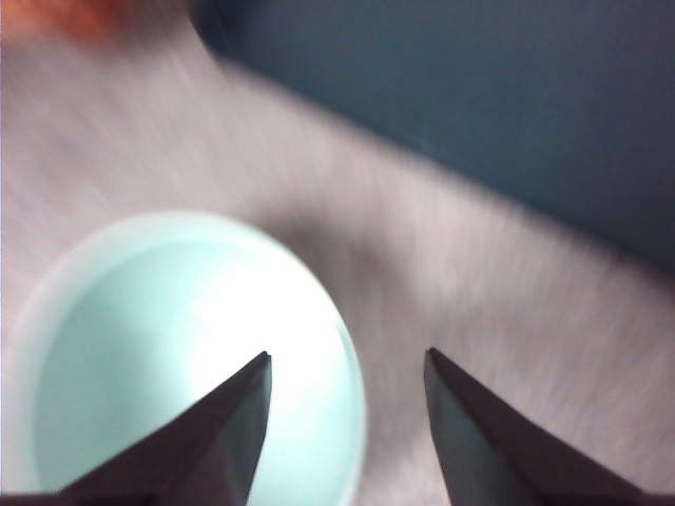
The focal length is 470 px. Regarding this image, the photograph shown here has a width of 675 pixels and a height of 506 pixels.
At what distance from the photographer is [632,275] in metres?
0.183

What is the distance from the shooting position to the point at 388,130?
20.4 cm

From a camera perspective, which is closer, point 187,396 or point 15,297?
point 187,396

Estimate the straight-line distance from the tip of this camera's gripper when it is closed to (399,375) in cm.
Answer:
7.5

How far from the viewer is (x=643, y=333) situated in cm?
17.9

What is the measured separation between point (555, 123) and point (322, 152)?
9.8cm

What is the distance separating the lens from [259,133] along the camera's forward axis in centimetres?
22.0

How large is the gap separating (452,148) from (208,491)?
159 mm

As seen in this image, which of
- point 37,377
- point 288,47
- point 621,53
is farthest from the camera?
point 288,47

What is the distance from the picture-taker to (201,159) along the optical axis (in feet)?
0.734

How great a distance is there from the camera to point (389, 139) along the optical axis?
0.205 m

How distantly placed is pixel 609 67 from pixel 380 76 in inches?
3.64

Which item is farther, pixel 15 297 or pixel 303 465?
pixel 15 297

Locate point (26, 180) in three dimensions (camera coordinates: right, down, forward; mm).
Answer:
(-160, -36, 239)

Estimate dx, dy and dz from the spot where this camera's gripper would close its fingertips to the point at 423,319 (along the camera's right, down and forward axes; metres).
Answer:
(0.031, -0.002, 0.071)

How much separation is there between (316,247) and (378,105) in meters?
0.067

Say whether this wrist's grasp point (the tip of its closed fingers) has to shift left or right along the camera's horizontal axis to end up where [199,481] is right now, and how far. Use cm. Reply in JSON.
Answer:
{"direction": "left", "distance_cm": 2.5}

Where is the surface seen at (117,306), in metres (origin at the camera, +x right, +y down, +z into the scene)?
(-0.089, 0.021, 0.185)

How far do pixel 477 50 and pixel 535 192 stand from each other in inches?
2.63

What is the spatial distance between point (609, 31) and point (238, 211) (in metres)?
0.173

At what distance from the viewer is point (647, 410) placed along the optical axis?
6.87 inches

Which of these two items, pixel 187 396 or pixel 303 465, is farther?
pixel 187 396

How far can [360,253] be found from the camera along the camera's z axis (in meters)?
0.203

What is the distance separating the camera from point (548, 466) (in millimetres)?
72

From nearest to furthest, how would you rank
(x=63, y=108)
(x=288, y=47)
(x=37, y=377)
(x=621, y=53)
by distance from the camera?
(x=37, y=377) < (x=621, y=53) < (x=288, y=47) < (x=63, y=108)

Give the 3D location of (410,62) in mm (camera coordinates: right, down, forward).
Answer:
(28, -83, 208)

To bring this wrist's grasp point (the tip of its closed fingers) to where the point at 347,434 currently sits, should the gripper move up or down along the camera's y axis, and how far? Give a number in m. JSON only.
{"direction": "down", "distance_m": 0.033}
